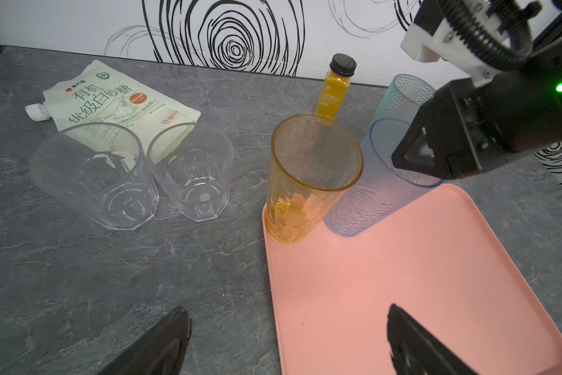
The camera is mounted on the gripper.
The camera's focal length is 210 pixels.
Question: Turned upside down, would this picture show the bottle at 342,69 on the gripper's right?
Answer: no

Question: If the photo were rotated a quarter turn clockwise, would the tray at 431,261 end up nearer the top or bottom?
Answer: bottom

Question: If I draw an arrow from the gripper to the bottle at 342,69, does it point right or left?
Answer: right

